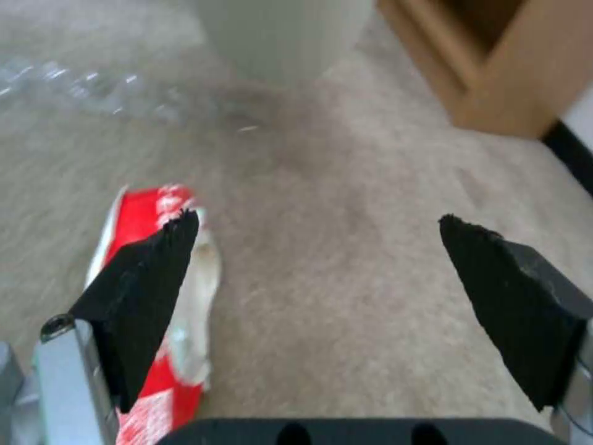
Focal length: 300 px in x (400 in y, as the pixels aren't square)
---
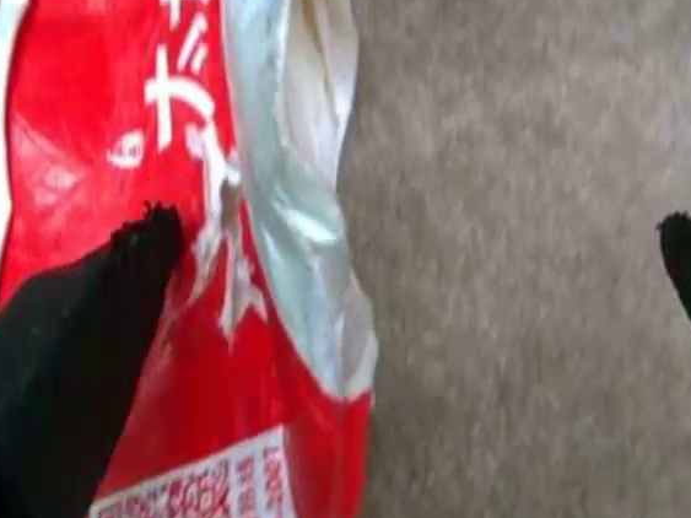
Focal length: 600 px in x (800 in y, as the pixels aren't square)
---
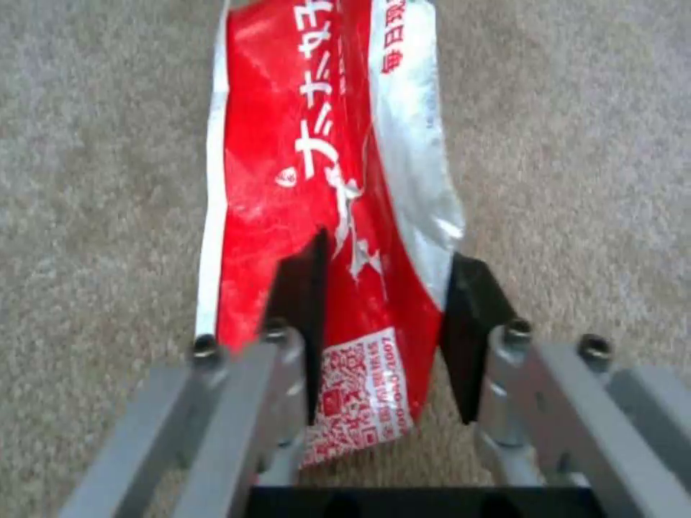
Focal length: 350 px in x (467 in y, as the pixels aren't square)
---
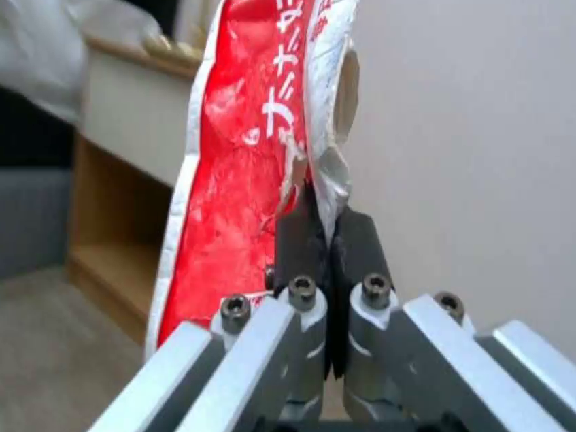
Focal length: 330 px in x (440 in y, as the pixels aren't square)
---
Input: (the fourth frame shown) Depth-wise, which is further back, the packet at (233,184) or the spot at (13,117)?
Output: spot at (13,117)
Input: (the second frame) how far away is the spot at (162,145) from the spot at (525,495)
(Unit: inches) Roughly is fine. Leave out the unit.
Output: 4
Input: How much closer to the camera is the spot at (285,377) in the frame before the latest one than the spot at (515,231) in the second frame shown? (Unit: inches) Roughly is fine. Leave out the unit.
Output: 4
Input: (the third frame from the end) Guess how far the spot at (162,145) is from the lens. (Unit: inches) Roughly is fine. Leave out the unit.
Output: 5
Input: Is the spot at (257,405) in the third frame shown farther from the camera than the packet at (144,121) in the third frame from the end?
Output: no
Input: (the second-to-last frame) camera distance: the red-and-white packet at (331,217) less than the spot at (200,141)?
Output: yes
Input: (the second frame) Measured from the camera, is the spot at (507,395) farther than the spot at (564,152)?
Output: no
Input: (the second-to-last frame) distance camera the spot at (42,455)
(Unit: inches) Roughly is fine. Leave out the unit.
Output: 4
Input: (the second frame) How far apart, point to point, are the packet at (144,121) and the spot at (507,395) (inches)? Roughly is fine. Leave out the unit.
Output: 4
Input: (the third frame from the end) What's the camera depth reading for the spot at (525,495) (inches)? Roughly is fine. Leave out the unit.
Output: 6
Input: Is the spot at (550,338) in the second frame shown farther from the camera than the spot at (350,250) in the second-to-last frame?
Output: yes
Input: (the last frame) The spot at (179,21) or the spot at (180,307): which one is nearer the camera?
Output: spot at (180,307)
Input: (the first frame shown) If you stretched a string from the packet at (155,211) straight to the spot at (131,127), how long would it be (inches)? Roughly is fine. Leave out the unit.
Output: 5
